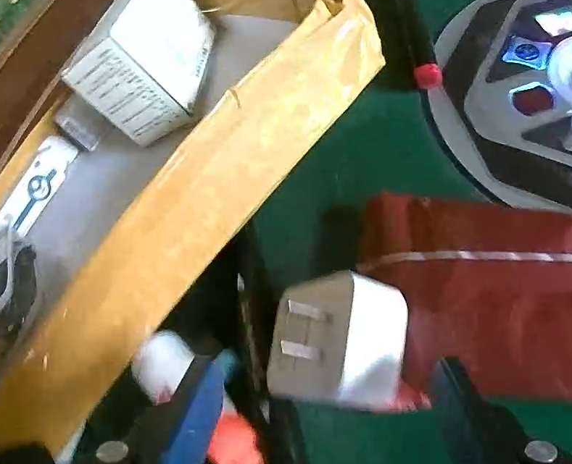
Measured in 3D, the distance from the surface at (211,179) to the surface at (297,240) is 54 millimeters.
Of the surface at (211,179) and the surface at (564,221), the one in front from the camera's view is the surface at (564,221).
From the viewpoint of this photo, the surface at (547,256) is 126 millimeters away.
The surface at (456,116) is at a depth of 195 millimeters.
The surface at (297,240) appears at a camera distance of 203 millimeters.
